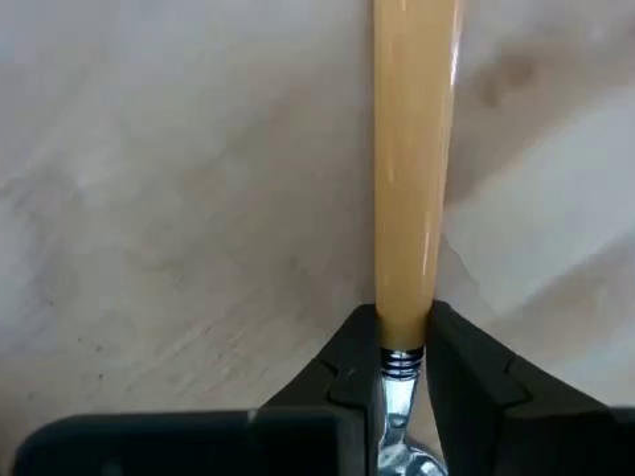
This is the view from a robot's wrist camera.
Relative to the camera, the surface at (41, 409) sits at a depth of 0.11 m.
The handle at (413, 158) sits 0.08 m from the camera.
The camera sees the surface at (607, 307) at a depth of 0.09 m.
The distance from the handle at (413, 158) to the surface at (72, 243) is 0.07 m.
The distance of the surface at (162, 115) from the surface at (422, 389) is about 0.08 m.
The surface at (607, 307) lies at a distance from the surface at (41, 409) of about 0.13 m.
Weighing the surface at (422, 389) against the surface at (430, 212) for camera distance, the nearer is the surface at (430, 212).
The surface at (72, 243) appears at a camera distance of 0.09 m.
